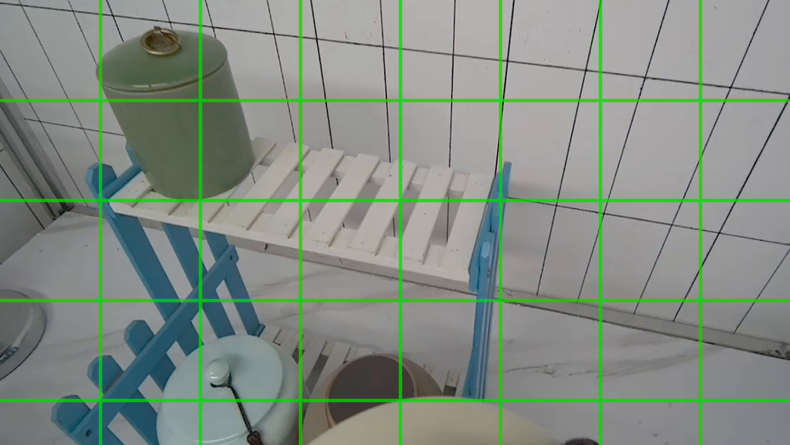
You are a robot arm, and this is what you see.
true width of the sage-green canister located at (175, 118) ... 7.8cm
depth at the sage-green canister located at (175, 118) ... 30.4cm
